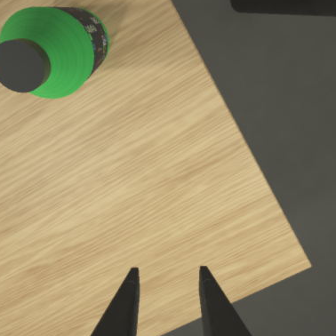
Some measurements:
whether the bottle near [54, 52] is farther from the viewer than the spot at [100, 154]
No.

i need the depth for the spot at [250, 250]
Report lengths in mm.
483 millimetres.

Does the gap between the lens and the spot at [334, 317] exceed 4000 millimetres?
No.

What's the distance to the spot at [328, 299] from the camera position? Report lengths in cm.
184.1 centimetres.

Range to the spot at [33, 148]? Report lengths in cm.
38.7 centimetres.

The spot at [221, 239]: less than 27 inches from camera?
Yes.

